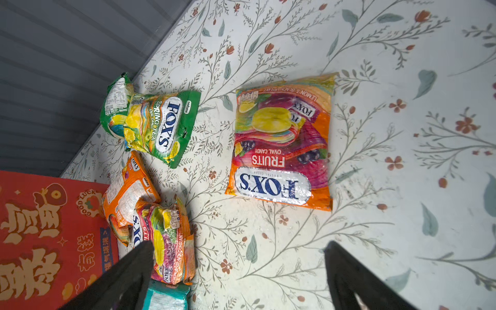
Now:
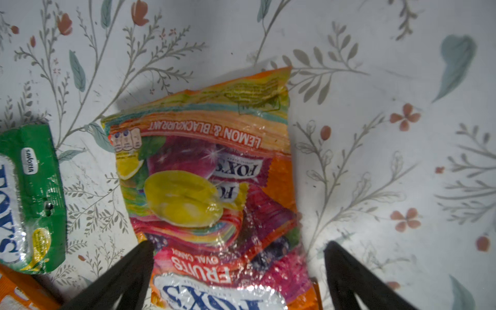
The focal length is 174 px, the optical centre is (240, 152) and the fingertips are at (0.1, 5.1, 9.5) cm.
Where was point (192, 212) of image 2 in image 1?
[276, 125]
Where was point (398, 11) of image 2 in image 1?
[397, 57]
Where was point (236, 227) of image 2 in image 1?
[295, 136]
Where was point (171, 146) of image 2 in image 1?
[273, 97]
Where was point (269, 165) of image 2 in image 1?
[318, 114]
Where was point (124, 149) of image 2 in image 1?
[247, 99]
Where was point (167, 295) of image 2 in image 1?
[241, 181]
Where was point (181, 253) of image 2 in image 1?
[261, 150]
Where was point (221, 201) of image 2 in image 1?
[291, 121]
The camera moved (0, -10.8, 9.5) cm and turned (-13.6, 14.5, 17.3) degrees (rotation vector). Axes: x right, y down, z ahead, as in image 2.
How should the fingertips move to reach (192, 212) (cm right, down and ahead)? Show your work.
Match in image 1: (276, 125)
Lens distortion: small
Corrected for the turn = (276, 125) rotated by (13.6, -14.5, -17.3) degrees = (216, 78)
Shift in y = 78 − 212 = -134 px
Pixels from centre = 78 − 152 = -74 px
Depth = (focal length × move down − pixels from centre × move ahead) / shift = (174 × (-10.8) − (-74) × 9.5) / (-134) = (-1879.2 − (-703)) / (-134) = -1176.2 / (-134) = 8.8 cm
Right of the camera ≈ -2.4 cm
Down from the camera ≈ 2.8 cm
From the fingertips = (right, down, depth) − fingertips = (-2.4, 2.8, 8.8) − (0.1, 5.1, 9.5) = (-2.5, -2.3, -0.7) cm
Between the fingers? no
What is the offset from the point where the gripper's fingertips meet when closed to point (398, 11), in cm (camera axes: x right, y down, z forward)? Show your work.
Match in image 1: (397, 57)
Lens distortion: small
Corrected for the turn = (397, 57) rotated by (13.6, -14.5, -17.3) degrees = (313, -23)
Shift in x = 313 − 398 = -85 px
Pixels from centre = 313 − 240 = 73 px
Depth = (focal length × move right − pixels from centre × move ahead) / shift = (174 × 0 − 73 × 9.5) / (-85) = (0 − 693.5) / (-85) = -693.5 / (-85) = 8.2 cm
Right of the camera ≈ 7.5 cm
Down from the camera ≈ -6.2 cm
From the fingertips = (right, down, depth) − fingertips = (7.5, -6.2, 8.2) − (0.1, 5.1, 9.5) = (7.4, -11.3, -1.3) cm
Between the fingers? no
